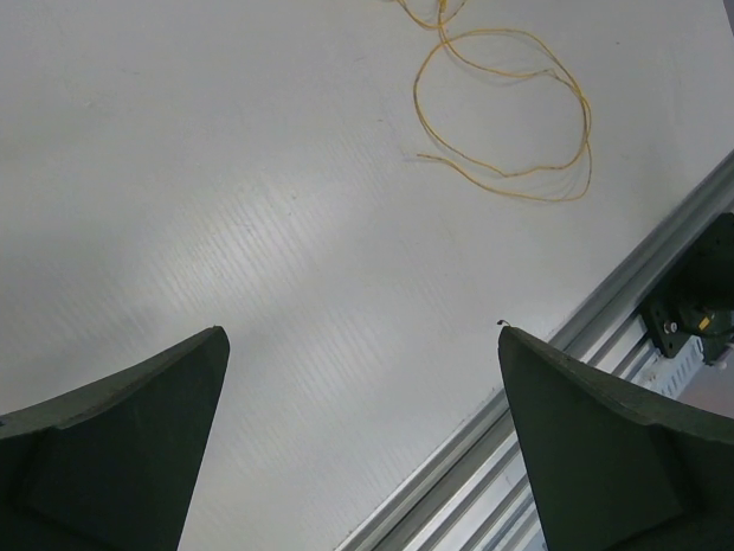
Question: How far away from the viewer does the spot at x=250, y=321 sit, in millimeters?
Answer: 277

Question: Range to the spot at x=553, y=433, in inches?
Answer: 4.2

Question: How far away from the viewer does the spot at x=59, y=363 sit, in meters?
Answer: 0.231

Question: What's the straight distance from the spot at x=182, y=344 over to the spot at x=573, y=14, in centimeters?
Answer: 46.1

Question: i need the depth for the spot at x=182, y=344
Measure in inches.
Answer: 4.9

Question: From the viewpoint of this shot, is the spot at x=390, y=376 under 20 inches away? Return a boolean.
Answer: True

